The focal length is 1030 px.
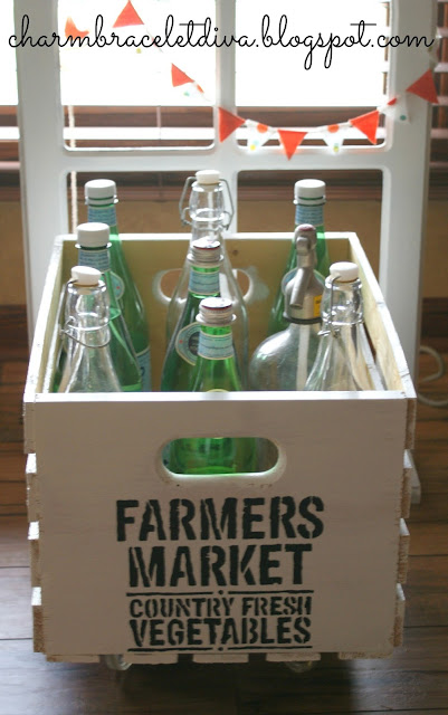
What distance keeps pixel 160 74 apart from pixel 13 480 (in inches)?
23.0

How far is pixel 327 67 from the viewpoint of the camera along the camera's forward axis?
1.37 meters

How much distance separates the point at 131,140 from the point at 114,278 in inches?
27.4

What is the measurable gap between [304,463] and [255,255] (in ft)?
1.40

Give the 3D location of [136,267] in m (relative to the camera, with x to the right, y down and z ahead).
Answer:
(-0.10, -0.10, 1.16)

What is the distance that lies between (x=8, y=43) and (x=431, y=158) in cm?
82

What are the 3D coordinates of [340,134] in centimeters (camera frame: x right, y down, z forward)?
(15, -28, 130)

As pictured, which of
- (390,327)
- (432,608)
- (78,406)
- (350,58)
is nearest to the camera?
(78,406)

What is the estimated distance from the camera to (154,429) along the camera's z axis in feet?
2.53

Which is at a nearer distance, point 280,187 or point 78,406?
point 78,406

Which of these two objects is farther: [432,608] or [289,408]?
[432,608]

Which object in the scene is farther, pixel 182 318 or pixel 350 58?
pixel 350 58

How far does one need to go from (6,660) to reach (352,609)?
1.33 feet

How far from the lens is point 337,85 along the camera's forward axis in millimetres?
1372

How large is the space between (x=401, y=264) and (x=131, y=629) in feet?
2.29

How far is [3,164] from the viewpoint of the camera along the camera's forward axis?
1882 mm

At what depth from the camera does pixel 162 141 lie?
1.79 m

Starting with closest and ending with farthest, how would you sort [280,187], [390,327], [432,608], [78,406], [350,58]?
[78,406] < [390,327] < [432,608] < [350,58] < [280,187]

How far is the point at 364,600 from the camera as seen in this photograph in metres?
0.84

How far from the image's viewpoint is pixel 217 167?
1316mm

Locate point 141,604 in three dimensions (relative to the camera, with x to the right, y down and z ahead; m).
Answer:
(-0.07, 0.20, 0.83)

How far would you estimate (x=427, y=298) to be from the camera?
2.00 meters

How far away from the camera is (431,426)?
1.60 metres
